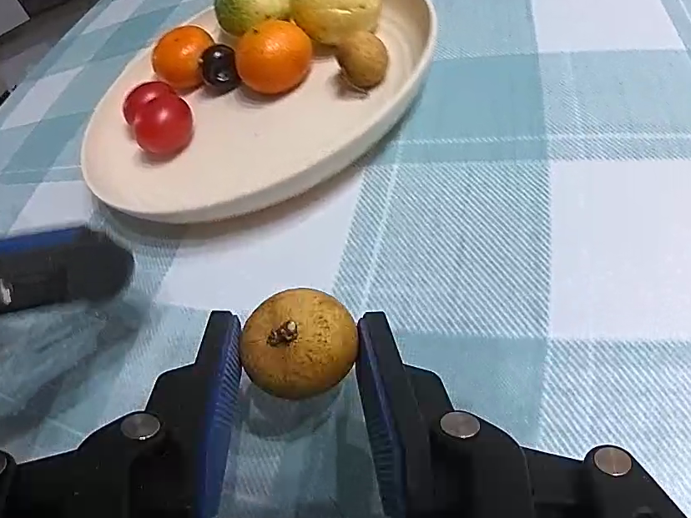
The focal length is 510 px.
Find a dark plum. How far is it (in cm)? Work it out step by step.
Position in the image: (219, 65)
Opposite edges: (213, 44), (224, 93)
Span in pixels = sqrt((224 - 213)**2 + (93 - 44)**2) = 50 px
Real span ~ 2.9 cm
Depth = focal length * real span / span in pixels = 510 * 2.9 / 50 = 29.6 cm
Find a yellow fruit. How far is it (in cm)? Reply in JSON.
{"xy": [337, 2], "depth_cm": 25.0}
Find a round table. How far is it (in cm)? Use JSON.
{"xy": [647, 128], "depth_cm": 17.1}
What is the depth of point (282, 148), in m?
0.24
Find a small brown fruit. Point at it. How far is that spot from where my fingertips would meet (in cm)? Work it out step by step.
Where the fingertips would meet: pixel (301, 346), depth ~ 12.9 cm
Small brown fruit: pixel (362, 57), depth ~ 23.3 cm
Forward = object depth - fingertip depth = 23.3 - 12.9 = 10.4 cm
Right of the fingertips ~ 3.0 cm
Down from the fingertips ~ -10.6 cm
Straight-line distance = sqrt(forward**2 + right**2 + down**2) = sqrt(10.4**2 + 3.0**2 + (-10.6)**2) = 15.1 cm
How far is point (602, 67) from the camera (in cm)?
20.1
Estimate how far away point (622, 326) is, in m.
0.13
